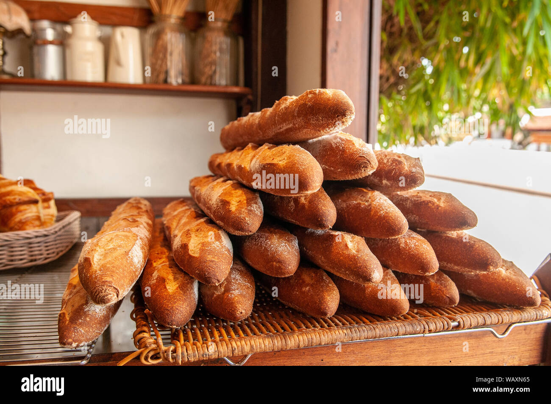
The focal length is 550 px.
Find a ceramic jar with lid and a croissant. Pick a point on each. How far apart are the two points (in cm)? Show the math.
Ceramic jar with lid: at (84, 51), depth: about 168.1 cm
Croissant: at (44, 203), depth: about 144.6 cm
Difference in the image plane: about 46.4 cm
Depth difference = 168.1 - 144.6 = 23.5 cm
Total distance = sqrt(difference in the image plane^2 + depth difference^2) = sqrt(46.4^2 + 23.5^2) = 52.0 cm
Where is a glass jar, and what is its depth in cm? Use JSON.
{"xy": [168, 51], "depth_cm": 172.5}
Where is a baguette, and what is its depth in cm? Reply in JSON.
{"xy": [291, 119], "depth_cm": 98.3}
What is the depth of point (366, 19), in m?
1.392
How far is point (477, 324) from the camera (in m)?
0.974
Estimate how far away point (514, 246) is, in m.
1.099
